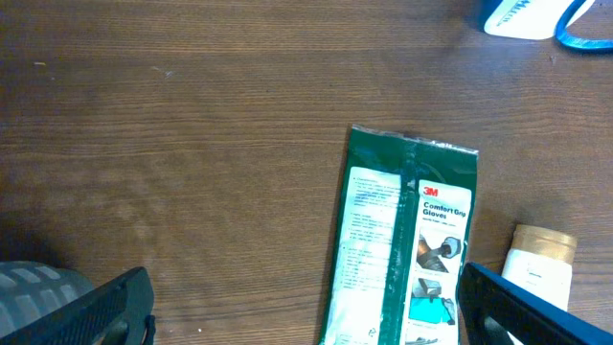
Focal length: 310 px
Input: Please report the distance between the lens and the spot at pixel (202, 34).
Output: 13.1 inches
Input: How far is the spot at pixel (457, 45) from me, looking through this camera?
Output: 14.1 inches
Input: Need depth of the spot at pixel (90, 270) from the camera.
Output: 11.4 inches
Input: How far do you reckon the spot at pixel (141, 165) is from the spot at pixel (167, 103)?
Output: 2.7 inches
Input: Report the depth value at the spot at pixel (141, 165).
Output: 12.1 inches
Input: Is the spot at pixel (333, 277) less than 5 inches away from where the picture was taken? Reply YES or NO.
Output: NO
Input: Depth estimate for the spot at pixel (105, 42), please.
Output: 12.7 inches
